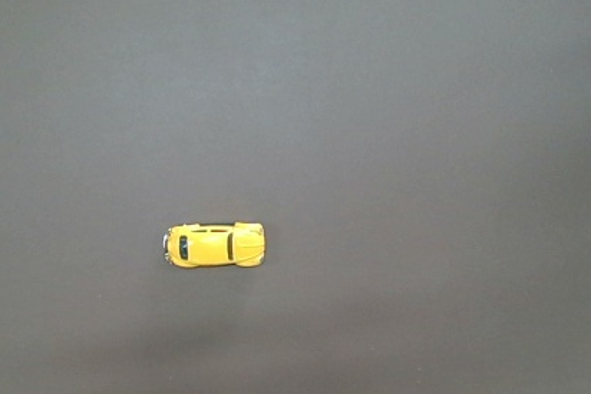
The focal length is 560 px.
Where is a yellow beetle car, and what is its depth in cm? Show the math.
Location: (194, 245)
Edge pixels: (164, 244), (264, 244)
Apparent size = 264 - 164 = 100 px
Physical size: about 10.8 cm
Distance = focal length * physical size / apparent size = 560 * 10.8 / 100 = 60.5 cm
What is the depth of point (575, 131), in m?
0.600
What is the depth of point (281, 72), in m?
0.590
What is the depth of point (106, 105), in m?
0.597
